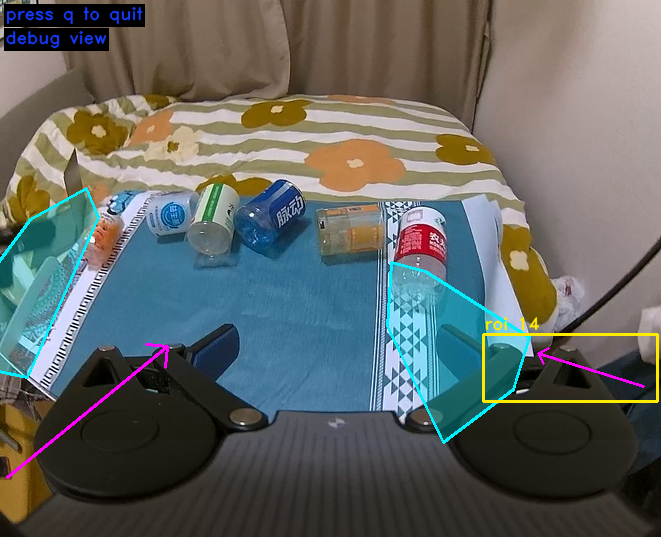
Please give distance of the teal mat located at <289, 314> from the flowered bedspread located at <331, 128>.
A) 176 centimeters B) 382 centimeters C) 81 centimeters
C

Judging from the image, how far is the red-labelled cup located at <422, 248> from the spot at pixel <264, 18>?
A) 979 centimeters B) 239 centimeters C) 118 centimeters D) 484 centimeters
C

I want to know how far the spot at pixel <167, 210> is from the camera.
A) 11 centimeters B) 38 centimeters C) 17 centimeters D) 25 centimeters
B

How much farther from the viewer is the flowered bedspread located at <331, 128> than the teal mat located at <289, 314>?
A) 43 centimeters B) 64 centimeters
B

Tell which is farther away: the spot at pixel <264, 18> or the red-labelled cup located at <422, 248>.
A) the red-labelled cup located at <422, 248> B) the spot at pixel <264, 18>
B

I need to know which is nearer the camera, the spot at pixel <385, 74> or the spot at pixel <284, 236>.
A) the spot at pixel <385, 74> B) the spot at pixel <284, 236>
B

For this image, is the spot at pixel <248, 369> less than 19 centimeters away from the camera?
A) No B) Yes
A

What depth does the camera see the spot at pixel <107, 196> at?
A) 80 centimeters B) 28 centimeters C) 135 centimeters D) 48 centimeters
A

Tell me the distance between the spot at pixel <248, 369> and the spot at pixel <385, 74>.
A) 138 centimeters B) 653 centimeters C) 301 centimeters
A

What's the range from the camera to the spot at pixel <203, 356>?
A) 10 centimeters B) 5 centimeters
A

